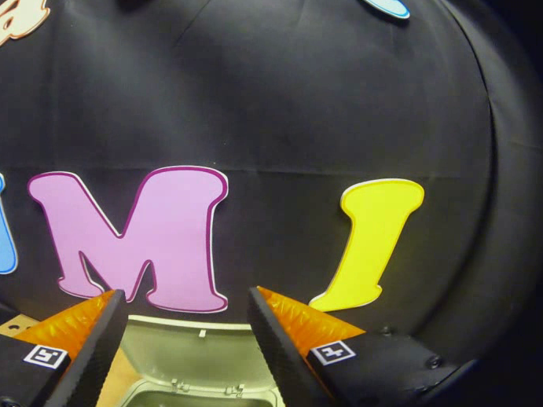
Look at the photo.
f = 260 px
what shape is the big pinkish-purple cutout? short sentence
It is shaped like a letter M.

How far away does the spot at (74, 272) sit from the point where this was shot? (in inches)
13.5

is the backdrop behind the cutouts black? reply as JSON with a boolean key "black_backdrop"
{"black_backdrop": true}

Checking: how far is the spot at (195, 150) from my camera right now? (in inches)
12.3

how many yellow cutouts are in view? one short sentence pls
There is one yellow cutout.

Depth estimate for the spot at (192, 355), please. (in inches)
8.0

